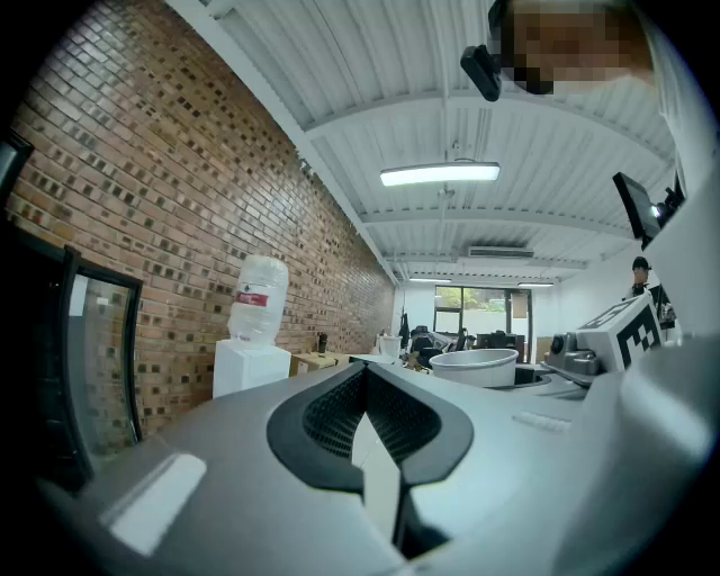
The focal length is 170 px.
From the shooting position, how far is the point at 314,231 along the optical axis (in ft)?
5.278

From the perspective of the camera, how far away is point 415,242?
3.526 metres

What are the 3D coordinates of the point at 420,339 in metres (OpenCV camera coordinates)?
(1.042, 0.981, 2.913)

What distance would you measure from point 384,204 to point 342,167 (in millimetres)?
895

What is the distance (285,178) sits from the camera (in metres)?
1.171

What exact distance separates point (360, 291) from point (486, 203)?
2.416 meters

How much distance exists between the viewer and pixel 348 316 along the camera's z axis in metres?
2.413

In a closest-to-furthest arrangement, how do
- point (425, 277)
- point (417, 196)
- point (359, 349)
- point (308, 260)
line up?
point (308, 260) → point (417, 196) → point (359, 349) → point (425, 277)

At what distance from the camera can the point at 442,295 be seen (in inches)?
185.84

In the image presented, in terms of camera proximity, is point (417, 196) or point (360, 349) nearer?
point (417, 196)

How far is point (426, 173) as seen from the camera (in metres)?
1.350

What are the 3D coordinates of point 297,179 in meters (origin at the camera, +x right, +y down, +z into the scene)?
(-0.573, -0.934, 1.300)

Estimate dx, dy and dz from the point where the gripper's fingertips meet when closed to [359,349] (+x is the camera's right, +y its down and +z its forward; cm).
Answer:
(-6.5, 107.9, 276.8)

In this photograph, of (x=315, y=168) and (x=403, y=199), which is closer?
(x=315, y=168)

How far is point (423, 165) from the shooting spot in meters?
1.306

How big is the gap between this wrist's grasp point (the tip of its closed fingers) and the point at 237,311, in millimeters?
816

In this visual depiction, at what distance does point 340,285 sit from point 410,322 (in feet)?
10.959

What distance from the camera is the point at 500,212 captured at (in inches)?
80.35

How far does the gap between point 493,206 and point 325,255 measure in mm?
2528

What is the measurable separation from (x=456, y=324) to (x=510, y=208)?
3.523m

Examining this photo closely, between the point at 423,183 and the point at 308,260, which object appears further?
the point at 423,183

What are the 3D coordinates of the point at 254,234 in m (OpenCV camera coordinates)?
(-0.718, -0.338, 0.996)

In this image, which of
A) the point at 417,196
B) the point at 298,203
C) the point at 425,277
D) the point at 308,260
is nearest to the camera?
the point at 298,203

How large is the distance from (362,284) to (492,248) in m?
2.622

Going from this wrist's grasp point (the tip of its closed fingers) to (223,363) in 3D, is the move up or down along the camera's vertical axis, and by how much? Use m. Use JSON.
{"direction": "down", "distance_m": 0.307}

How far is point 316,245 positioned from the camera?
65.39 inches

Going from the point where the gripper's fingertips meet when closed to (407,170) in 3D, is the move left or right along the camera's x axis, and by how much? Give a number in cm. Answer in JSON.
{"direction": "right", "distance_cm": 40.8}
